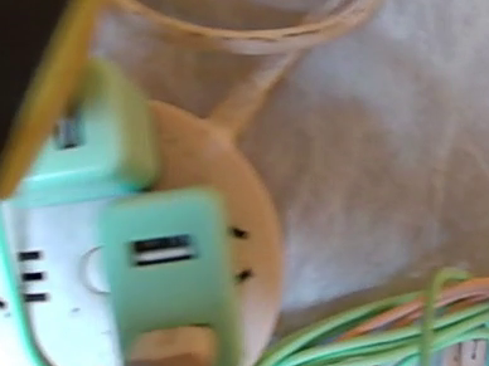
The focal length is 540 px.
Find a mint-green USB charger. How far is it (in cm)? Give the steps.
Position in the image: (166, 255)
Endpoints: (110, 297), (235, 280)
Apparent span = sqrt((235 - 110)**2 + (297 - 280)**2) = 126 px
True span ~ 2.4 cm
Depth = focal length * true span / apparent span = 540 * 2.4 / 126 = 10.3 cm
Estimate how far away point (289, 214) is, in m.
0.171
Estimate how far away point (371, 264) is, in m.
0.165
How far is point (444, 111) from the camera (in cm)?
16.7
